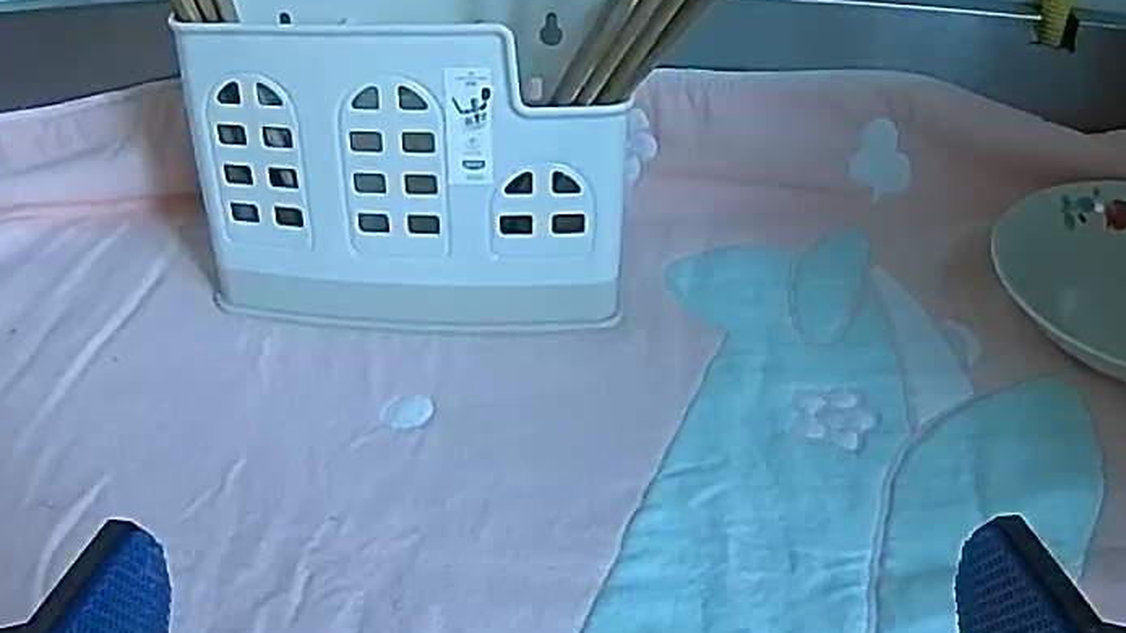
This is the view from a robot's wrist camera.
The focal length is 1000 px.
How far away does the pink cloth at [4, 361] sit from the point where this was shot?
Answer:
Its depth is about 41.4 centimetres.
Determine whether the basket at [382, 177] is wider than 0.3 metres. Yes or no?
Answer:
no
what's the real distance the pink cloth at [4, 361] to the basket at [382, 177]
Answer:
They're about 20.2 centimetres apart.
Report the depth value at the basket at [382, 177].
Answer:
It's 41.1 centimetres away.
